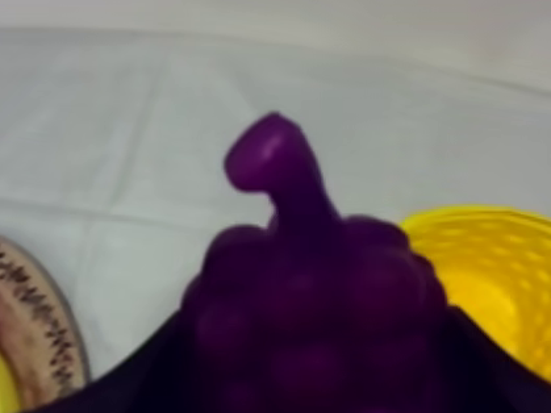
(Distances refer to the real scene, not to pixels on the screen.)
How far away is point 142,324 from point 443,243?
23.5 centimetres

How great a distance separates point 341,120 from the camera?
0.444m

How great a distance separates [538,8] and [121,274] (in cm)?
41.3

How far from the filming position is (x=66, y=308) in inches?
15.17

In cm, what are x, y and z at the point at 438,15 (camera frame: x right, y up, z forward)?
(13.9, 16.8, 40.7)

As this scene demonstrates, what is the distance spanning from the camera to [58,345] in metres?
0.372

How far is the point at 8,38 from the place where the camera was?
0.497m

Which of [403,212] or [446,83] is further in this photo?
[446,83]

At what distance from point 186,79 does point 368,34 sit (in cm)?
17.4

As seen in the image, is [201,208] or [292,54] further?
[292,54]

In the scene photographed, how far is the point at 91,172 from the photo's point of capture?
17.16 inches

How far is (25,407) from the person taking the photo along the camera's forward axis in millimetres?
363

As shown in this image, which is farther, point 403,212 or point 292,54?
point 292,54

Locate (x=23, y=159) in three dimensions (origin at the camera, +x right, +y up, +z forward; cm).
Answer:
(-24.2, 4.4, 44.4)

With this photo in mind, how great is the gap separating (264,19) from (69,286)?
29.3 centimetres

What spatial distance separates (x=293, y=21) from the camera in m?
0.450

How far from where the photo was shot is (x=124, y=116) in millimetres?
454

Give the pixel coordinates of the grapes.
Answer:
(313, 296)
